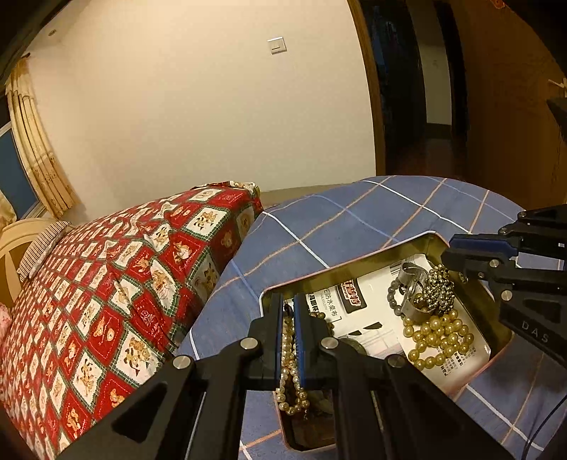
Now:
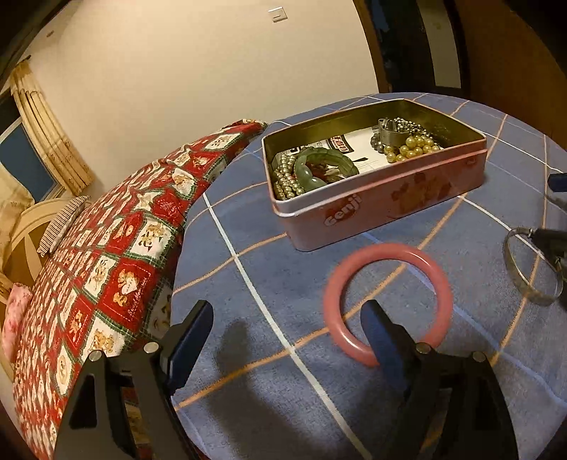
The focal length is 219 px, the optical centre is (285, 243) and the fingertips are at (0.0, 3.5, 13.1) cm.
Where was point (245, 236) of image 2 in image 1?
[251, 428]
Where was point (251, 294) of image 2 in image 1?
out of view
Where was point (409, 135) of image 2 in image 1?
[434, 314]
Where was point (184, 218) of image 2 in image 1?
[170, 340]
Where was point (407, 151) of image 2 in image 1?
[429, 333]
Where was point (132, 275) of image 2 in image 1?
[124, 399]
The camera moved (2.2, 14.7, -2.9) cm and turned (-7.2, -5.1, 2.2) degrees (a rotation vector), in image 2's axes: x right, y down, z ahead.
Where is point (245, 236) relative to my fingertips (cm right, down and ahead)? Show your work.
In image 1: (251, 428)
Lens distortion: too large to triangulate
Depth by eye ≈ 18.7 cm
Right of the camera = (x - centre x) · depth / focal length = (245 - 285) · 18.7 / 219 = -3.4 cm
Down from the camera = (y - centre y) · depth / focal length = (236 - 243) · 18.7 / 219 = -0.6 cm
Offset = (right, down, depth) - fingertips = (-3.4, -0.6, 18.7) - (0.0, 3.5, 13.1) = (-3.4, -4.1, 5.6) cm
Between the fingers? no
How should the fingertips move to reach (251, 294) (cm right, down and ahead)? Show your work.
In image 1: out of view, so can't triangulate
Depth by eye ≈ 14.4 cm
Right of the camera ≈ -2.4 cm
Down from the camera ≈ 3.5 cm
Offset = (right, down, depth) - fingertips = (-2.4, 3.5, 14.4) - (0.0, 3.5, 13.1) = (-2.4, 0.0, 1.3) cm
Between the fingers? maybe
